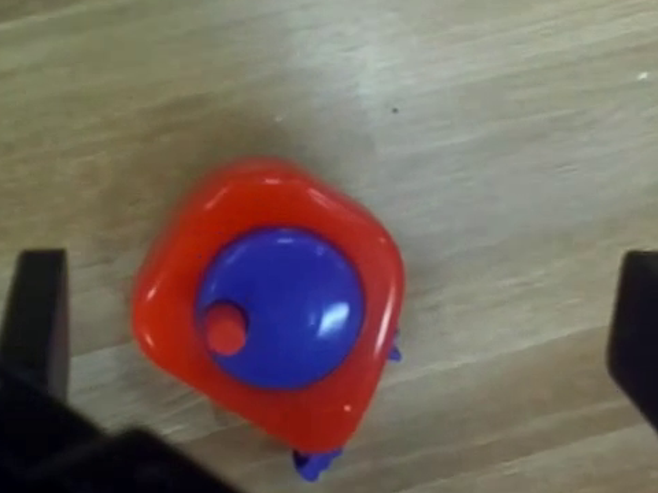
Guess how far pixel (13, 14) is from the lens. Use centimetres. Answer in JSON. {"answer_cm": 21.7}
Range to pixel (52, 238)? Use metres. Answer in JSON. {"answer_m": 0.228}
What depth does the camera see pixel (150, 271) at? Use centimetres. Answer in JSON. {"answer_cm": 21.5}
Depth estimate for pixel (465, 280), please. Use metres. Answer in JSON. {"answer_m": 0.255}
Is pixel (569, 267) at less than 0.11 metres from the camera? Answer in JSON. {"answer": false}
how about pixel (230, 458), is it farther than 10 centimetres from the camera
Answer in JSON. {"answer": true}
